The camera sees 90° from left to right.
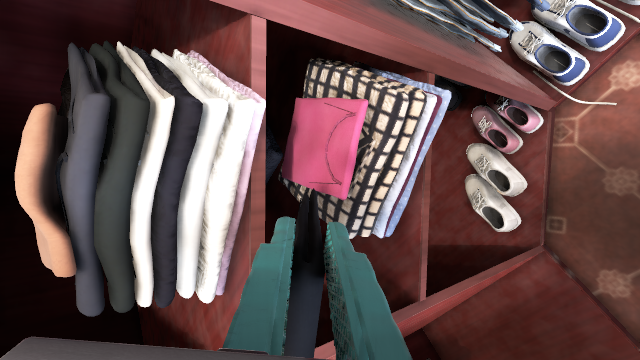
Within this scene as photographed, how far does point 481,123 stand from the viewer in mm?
1067

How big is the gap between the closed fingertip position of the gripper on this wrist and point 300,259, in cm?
2.8

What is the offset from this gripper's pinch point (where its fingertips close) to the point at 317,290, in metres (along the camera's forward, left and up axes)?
(-0.030, -0.005, -0.023)

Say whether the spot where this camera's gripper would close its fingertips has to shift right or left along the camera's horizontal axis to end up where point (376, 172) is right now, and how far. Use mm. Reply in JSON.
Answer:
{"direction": "right", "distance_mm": 95}

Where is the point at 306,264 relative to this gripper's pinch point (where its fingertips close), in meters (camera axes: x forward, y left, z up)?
(-0.030, 0.001, -0.009)

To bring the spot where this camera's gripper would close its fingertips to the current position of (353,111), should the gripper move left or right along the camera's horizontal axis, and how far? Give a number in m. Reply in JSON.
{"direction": "right", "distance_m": 0.058}

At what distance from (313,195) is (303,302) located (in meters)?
0.158

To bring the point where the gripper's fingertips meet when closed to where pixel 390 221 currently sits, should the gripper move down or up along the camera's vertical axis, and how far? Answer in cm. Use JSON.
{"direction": "down", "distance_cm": 4.3}

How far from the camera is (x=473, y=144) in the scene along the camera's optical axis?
112.7cm

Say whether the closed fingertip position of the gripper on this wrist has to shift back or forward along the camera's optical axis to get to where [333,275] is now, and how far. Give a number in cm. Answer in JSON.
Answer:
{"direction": "back", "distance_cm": 5.2}

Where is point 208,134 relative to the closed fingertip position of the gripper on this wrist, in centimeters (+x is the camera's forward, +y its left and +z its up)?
(10.3, 10.0, 8.0)

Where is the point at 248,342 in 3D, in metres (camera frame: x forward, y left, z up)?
(0.089, 0.020, -0.045)

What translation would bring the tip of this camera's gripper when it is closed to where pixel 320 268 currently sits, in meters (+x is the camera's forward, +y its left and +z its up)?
(-0.029, -0.007, -0.012)

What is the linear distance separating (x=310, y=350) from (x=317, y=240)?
0.062m

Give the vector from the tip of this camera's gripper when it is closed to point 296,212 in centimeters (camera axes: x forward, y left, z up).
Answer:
(68.6, 5.8, -5.3)

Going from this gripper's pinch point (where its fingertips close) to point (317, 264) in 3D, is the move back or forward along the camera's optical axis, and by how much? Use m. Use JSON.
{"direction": "back", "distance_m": 0.028}

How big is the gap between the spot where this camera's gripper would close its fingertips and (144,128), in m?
0.171

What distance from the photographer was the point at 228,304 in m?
0.419

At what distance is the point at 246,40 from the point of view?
360 millimetres
